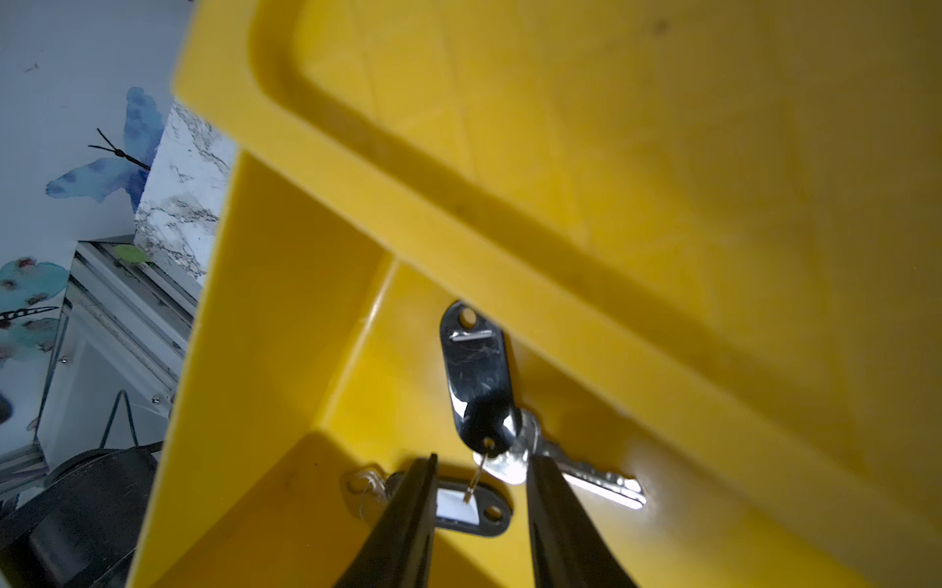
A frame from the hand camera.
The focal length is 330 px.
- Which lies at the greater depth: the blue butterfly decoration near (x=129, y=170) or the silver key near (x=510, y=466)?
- The blue butterfly decoration
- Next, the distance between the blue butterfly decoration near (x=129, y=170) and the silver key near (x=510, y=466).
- 528 mm
